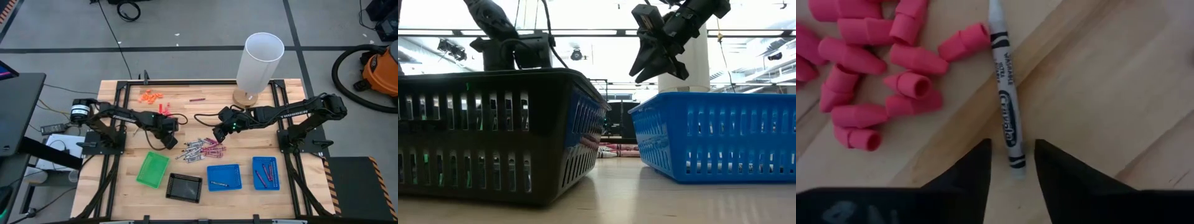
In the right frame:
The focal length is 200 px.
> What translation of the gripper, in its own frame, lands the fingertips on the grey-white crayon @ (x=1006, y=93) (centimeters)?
0.5 cm left, 3.1 cm up and 0.2 cm back.
